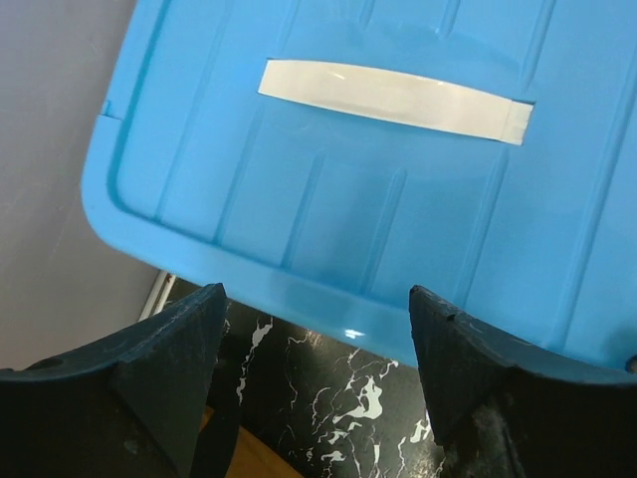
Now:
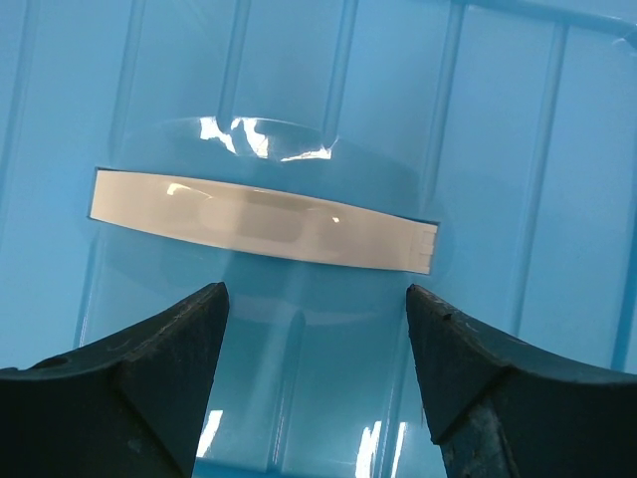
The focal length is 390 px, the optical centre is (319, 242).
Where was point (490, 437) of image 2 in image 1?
on the gripper
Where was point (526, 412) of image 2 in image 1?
on the gripper
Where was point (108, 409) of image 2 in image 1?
on the gripper
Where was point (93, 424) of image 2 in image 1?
on the gripper
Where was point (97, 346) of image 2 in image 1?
on the gripper
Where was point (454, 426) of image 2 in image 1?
on the gripper
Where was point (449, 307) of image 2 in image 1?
on the gripper
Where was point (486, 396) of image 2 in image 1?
on the gripper
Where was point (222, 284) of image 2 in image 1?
on the gripper
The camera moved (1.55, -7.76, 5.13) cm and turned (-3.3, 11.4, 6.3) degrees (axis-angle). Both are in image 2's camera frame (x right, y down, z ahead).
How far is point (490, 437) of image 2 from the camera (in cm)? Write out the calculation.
Same point in image 1: it moves with the camera, so can't triangulate
Depth ≈ 7.7 cm
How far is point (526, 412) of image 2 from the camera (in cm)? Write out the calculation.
Same point in image 1: it moves with the camera, so can't triangulate
Depth ≈ 6.3 cm
